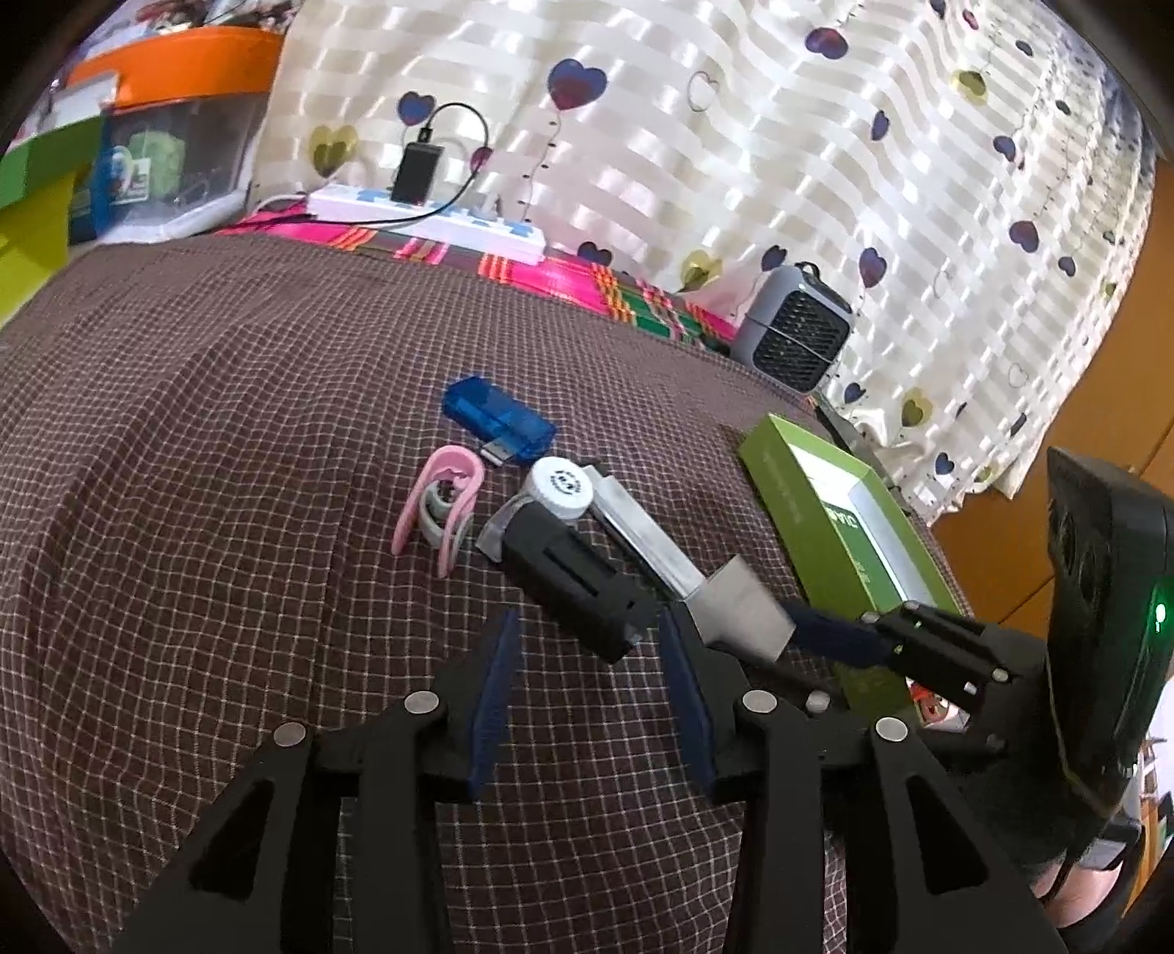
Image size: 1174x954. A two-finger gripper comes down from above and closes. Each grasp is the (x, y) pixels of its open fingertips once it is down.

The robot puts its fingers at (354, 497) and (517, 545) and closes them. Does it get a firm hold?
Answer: No

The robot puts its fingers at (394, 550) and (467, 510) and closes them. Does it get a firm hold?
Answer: No

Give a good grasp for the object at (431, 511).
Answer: [[387, 513], [477, 545]]

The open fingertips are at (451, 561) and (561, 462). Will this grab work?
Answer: No

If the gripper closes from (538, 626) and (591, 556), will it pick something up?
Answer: Yes

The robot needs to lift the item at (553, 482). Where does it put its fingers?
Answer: [[497, 627], [602, 539]]

